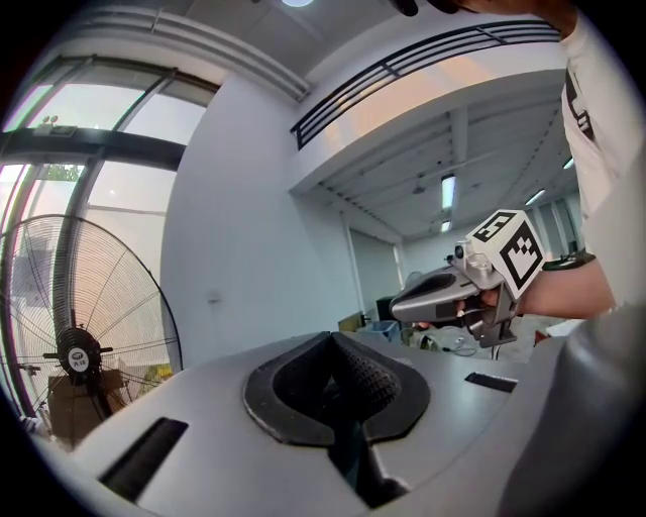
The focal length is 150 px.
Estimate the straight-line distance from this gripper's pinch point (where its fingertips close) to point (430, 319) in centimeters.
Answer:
13.1

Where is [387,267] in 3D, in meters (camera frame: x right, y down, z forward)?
(1.750, 0.247, 4.213)

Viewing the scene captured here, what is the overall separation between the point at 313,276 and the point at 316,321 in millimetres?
509

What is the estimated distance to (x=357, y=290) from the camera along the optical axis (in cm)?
239.1

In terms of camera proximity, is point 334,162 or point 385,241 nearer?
point 334,162

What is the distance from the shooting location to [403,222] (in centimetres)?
402.8

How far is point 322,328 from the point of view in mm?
1636

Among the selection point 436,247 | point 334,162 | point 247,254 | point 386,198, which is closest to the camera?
point 247,254

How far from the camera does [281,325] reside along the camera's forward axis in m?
1.264

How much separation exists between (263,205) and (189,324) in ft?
3.957

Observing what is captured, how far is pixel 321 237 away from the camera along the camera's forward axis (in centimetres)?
202.3

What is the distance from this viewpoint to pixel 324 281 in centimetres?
186.3

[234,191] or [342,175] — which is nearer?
[234,191]

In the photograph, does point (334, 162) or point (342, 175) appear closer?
point (334, 162)

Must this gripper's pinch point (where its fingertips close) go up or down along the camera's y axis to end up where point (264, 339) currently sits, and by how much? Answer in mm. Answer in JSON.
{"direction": "down", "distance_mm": 612}

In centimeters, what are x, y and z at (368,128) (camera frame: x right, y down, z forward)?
(36.5, -111.2, 105.0)

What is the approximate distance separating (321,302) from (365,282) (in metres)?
1.486

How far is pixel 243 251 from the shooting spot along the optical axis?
3.861 ft

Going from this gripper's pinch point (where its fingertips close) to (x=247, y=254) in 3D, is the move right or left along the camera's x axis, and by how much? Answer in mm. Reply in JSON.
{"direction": "left", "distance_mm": 666}

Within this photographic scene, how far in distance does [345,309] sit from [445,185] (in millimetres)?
2272

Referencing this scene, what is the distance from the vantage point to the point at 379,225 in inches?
145.70

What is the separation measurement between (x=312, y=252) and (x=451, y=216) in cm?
436.7

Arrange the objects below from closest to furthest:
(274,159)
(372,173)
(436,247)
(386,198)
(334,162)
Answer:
(334,162), (274,159), (372,173), (386,198), (436,247)

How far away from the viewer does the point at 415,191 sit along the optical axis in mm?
1882

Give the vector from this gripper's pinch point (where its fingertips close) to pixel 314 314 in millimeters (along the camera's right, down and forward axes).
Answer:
(-135, 557, 1490)

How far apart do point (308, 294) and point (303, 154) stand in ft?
5.269

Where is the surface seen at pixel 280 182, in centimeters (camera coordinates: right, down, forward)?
(-54.2, -90.0, 165.1)
